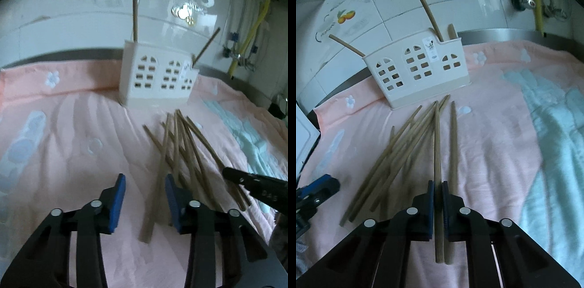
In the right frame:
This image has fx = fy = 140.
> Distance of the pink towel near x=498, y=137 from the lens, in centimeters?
The depth is 16.0 cm.
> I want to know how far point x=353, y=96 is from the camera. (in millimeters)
Approximately 362 mm.
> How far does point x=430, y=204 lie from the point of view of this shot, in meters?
Close to 0.083 m.
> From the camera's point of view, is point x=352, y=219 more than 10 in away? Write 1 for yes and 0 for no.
0
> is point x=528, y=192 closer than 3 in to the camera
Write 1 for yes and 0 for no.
0
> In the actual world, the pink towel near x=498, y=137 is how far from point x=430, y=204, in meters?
It's about 0.121 m.
